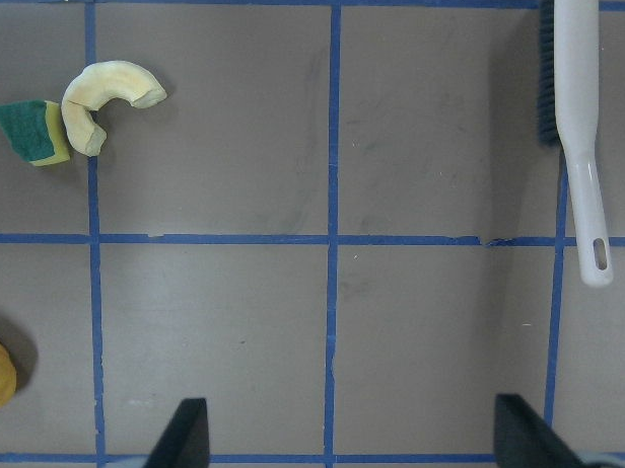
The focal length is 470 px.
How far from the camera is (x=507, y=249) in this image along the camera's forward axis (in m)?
0.492

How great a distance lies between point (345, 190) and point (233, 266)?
14.1cm

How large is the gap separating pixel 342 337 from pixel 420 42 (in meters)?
0.316

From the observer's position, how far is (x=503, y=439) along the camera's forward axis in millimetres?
138

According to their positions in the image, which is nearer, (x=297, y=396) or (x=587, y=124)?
(x=587, y=124)

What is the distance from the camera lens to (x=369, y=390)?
0.506 meters

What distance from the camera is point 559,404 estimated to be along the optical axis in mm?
508

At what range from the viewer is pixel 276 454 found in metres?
0.512

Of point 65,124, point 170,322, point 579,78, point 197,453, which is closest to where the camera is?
point 197,453

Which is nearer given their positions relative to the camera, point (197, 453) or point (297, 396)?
point (197, 453)

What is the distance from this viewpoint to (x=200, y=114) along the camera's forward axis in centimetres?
47.7

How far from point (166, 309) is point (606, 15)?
1.786 ft

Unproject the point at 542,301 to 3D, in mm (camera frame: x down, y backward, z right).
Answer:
(72, -498, 245)

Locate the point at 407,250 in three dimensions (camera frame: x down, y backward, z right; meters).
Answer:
(0.018, -0.491, 0.100)

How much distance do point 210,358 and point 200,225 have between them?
0.467 ft

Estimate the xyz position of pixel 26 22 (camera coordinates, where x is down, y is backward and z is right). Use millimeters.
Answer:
(-212, -469, -286)

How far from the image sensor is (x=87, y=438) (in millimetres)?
510

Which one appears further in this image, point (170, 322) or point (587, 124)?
point (170, 322)

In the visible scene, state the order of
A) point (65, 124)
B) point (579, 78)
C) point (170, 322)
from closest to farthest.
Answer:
point (579, 78), point (65, 124), point (170, 322)

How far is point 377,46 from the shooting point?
47.1 cm

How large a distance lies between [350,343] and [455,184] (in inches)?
7.89

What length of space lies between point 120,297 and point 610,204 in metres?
0.524

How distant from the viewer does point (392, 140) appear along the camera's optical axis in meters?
0.480
